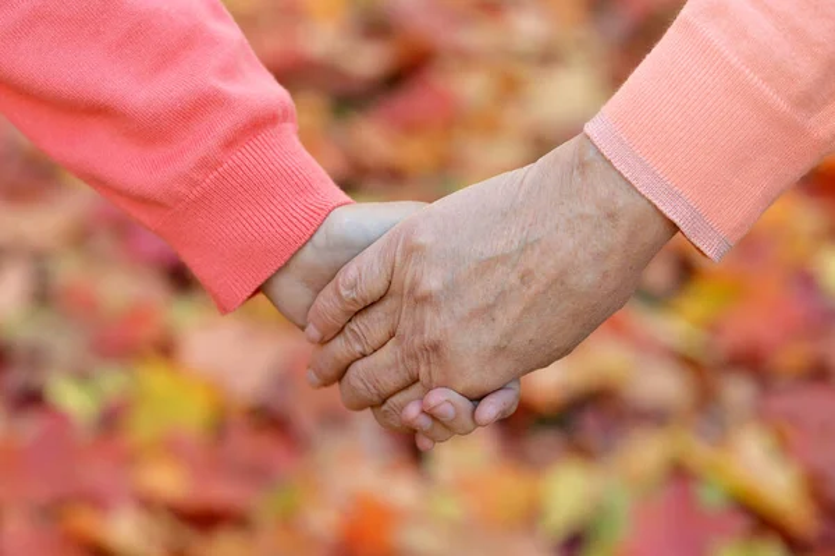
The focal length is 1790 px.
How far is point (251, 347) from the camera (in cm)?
108.0
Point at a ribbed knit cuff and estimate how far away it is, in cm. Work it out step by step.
Position in the image: (704, 138)
Opposite edges: (640, 66), (766, 208)
Span in pixels = √((766 - 640)² + (208 - 66)²) = 190 px
Actual span ≈ 8.0 cm
Distance = focal length · actual span / span in pixels = 1790 · 8.0 / 190 = 75.4 cm
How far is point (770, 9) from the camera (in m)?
0.740
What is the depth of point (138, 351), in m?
1.084
